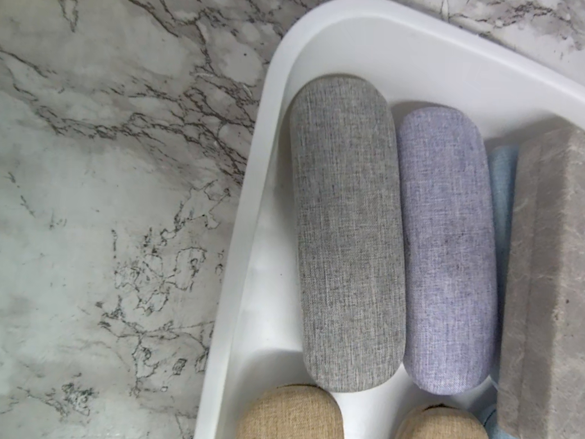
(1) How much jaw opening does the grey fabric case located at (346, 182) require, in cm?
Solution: 5.6 cm
